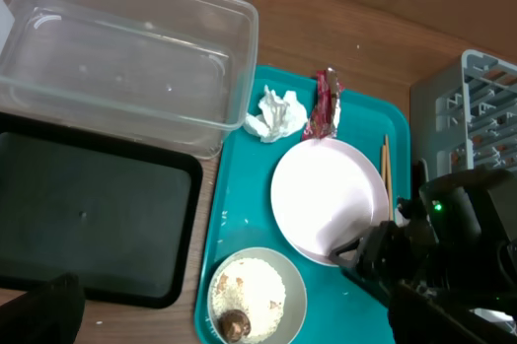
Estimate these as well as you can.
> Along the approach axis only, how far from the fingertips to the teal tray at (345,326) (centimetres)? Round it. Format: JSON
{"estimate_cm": 23}
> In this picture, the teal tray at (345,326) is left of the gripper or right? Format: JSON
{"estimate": "right"}
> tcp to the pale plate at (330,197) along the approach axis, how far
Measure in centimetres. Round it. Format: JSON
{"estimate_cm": 35}
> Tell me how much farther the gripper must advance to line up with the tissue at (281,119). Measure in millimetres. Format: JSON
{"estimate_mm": 378}
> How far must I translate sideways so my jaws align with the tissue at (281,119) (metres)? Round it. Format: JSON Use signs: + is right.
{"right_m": 0.06}
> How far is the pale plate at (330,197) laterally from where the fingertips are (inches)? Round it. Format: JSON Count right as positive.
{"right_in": 5}
